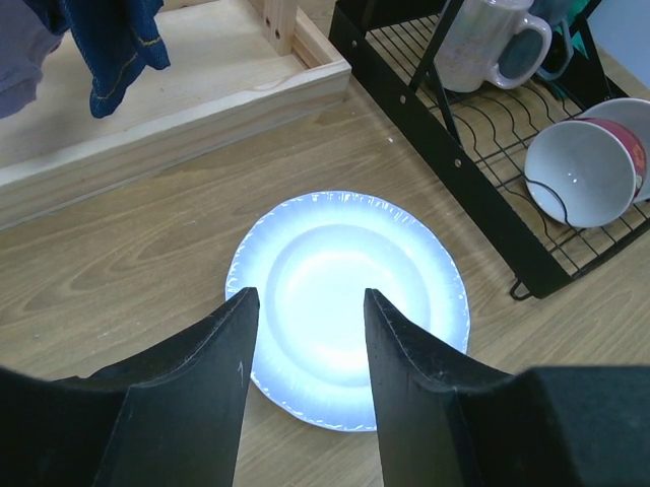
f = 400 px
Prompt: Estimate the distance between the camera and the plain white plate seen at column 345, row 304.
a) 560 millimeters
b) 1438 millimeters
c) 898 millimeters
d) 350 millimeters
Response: d

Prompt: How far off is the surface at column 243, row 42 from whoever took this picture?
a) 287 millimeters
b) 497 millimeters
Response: b

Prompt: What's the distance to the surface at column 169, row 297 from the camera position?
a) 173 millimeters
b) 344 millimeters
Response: b

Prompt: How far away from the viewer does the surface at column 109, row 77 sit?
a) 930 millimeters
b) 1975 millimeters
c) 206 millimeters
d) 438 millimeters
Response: c

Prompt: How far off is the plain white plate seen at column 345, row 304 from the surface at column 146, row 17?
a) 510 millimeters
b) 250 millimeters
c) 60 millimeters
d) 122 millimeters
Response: b

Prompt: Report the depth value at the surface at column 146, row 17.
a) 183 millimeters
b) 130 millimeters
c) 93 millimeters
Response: a

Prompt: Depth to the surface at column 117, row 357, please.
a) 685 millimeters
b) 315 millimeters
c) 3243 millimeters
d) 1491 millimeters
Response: b

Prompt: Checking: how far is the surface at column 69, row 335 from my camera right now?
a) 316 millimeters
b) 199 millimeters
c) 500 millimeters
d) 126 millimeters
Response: a

